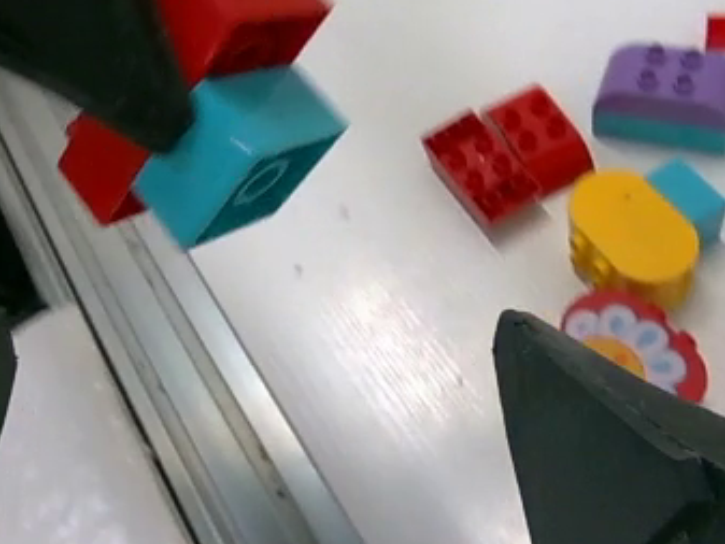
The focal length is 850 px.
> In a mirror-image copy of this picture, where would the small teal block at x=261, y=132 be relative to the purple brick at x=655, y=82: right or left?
right
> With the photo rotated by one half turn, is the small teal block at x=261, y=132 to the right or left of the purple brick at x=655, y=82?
right
